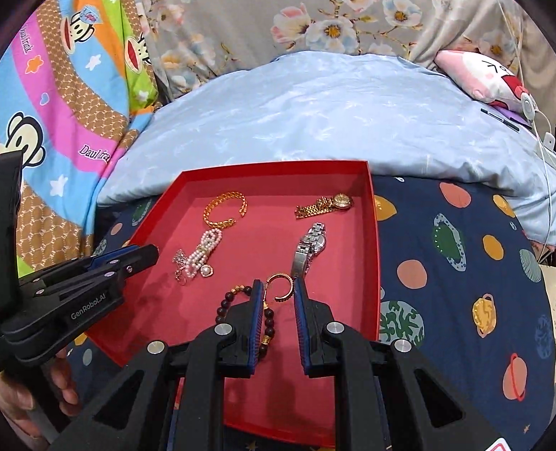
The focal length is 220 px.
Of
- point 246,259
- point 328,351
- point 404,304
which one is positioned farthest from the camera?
point 246,259

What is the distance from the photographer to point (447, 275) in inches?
6.11

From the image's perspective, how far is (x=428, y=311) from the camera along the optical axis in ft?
0.462

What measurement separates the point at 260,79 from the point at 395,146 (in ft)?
2.145

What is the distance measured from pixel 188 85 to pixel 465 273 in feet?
4.000

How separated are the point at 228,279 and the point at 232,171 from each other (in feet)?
0.431

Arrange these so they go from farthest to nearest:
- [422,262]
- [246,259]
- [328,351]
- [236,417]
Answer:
[246,259] → [422,262] → [236,417] → [328,351]

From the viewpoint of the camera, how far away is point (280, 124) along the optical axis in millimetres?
347

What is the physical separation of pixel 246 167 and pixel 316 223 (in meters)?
0.105

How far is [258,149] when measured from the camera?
0.978 ft

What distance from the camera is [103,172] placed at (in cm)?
40.1

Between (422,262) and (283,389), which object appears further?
(422,262)

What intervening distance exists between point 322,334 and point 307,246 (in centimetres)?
12.2

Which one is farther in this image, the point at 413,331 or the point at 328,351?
the point at 413,331

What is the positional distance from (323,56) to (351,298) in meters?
0.927

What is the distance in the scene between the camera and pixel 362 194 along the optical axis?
23.2 centimetres

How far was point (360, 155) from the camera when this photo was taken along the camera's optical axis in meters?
0.246

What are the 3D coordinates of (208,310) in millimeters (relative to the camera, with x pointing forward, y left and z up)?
(186, 64, -77)

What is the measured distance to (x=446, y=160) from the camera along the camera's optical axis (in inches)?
8.60

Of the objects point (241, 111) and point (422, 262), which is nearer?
point (422, 262)

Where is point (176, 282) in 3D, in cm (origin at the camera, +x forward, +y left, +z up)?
(21.4, 10.9, -6.0)

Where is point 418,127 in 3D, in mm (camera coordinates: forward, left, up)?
(283, -228, 162)

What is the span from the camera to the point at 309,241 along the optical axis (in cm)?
20.1
